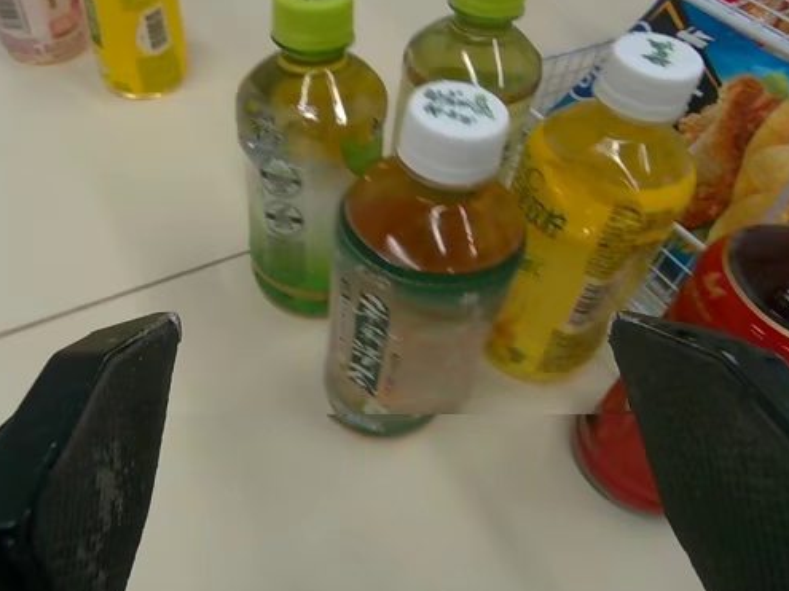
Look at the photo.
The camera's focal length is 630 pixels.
If x increases rightward in the image, is the image x of the white bottle cap @ (455, 131) minus the image x of the lime cap @ (313, 7) negative or positive? positive
Suppose a coordinate system puts the lime cap @ (313, 7) at a lower x than the white bottle cap @ (455, 131). Toward which image side, left or right, does x increase? right
Ranking the objects by how close they appear to the image's bottom edge, closest first, does the white bottle cap @ (455, 131) rank above the lime cap @ (313, 7)? yes
